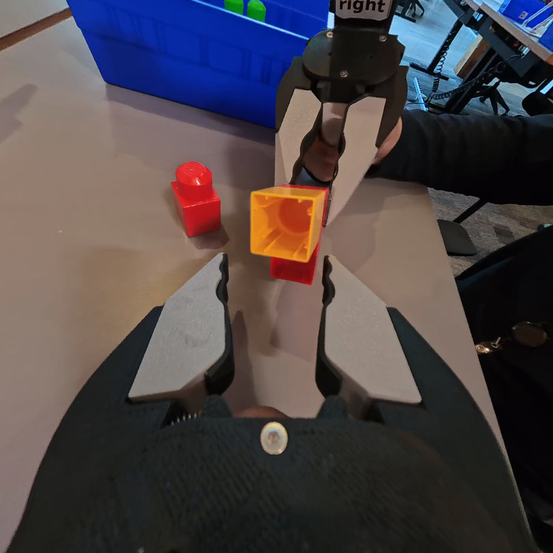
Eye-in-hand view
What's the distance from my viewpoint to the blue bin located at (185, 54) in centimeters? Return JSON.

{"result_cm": 26.0}

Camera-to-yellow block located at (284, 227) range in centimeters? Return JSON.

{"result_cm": 15.1}

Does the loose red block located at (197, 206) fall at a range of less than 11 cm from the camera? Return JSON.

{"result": false}

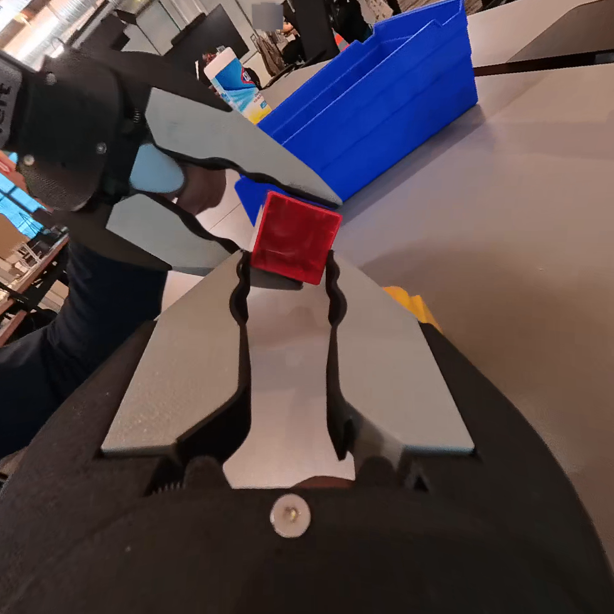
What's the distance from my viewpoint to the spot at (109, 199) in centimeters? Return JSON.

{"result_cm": 16.4}

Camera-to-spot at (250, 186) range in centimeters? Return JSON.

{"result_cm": 34.9}

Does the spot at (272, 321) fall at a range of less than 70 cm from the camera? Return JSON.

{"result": true}

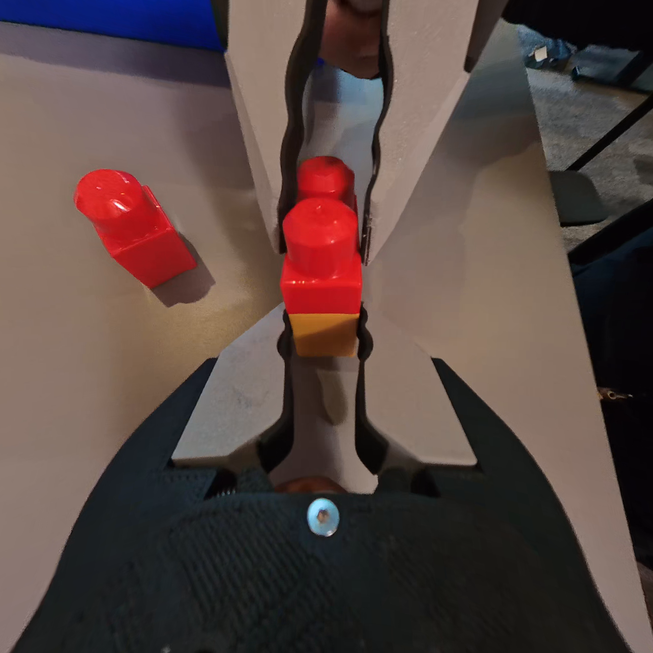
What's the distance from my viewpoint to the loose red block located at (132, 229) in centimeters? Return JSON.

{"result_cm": 12.7}

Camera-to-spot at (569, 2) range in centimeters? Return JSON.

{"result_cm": 18.1}

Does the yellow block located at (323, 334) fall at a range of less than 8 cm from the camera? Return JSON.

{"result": false}

